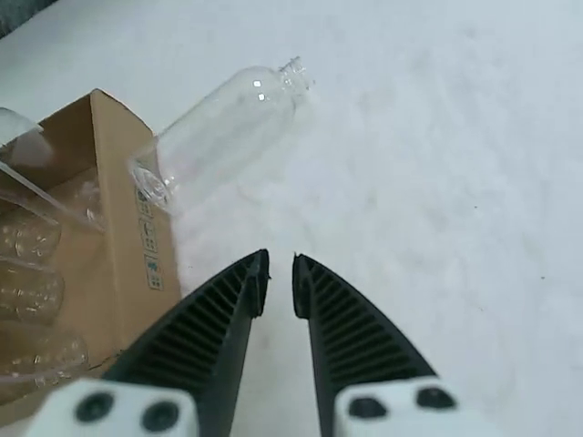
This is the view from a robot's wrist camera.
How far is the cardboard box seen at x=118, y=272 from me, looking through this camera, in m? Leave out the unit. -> 0.201
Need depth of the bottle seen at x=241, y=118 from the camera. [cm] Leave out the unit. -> 27.2
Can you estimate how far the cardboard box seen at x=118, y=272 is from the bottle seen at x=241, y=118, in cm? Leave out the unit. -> 12.7
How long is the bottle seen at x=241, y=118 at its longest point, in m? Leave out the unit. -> 0.128
